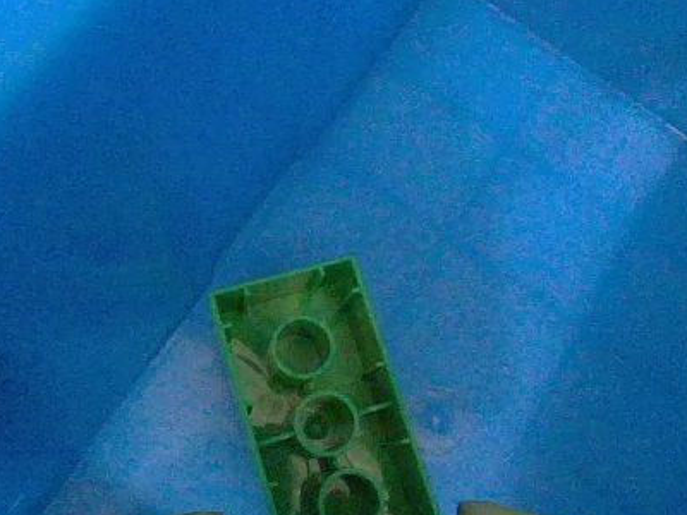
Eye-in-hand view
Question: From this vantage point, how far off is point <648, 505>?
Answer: 16.1 cm

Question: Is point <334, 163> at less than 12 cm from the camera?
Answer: no

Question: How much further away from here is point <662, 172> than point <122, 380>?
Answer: 5.4 cm

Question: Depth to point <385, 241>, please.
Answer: 17.0 cm

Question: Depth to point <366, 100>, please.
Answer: 18.0 cm

